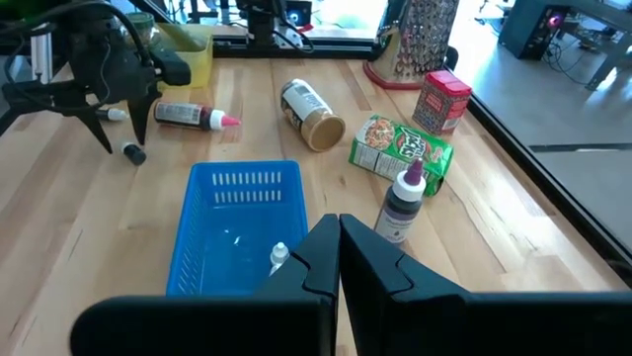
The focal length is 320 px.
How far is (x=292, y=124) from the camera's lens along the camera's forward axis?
47.1 cm

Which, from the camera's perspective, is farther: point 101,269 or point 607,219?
point 607,219

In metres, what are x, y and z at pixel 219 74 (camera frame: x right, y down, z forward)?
(-0.177, -0.190, 0.602)

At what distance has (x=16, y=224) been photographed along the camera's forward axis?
1.082 ft

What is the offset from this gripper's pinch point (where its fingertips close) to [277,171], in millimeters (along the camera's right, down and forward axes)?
(-50, -23, 246)

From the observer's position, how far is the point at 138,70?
1.086ft

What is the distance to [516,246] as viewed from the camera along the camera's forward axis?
36.7cm

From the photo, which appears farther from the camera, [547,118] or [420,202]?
[547,118]

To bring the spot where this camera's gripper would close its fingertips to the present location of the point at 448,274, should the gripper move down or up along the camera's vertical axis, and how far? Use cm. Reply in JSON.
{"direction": "down", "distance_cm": 8.4}

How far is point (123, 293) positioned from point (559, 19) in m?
3.854

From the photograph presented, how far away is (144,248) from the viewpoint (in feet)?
1.062

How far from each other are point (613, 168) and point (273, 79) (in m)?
2.373

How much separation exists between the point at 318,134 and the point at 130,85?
225 millimetres

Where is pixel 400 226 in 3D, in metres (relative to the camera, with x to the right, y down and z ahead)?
(0.084, 0.050, 0.312)

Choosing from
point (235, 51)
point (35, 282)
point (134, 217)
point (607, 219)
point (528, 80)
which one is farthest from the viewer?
point (528, 80)

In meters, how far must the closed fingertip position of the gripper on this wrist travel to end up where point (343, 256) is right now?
0.021

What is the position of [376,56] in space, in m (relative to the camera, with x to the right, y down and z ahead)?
(0.125, -0.236, 0.636)

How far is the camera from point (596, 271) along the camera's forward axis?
350mm

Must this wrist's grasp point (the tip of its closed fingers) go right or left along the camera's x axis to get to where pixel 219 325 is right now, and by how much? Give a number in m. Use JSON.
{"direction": "left", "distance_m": 0.021}

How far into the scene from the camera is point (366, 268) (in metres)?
0.071

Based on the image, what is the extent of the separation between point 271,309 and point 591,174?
250.6cm

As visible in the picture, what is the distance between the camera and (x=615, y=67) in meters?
2.801

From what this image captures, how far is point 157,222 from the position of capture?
34.8 centimetres

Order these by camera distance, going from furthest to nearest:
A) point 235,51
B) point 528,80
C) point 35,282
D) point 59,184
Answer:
point 528,80
point 235,51
point 59,184
point 35,282

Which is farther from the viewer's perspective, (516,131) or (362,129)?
(516,131)

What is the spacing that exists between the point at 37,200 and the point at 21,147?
0.111 metres

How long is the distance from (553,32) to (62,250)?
3.894m
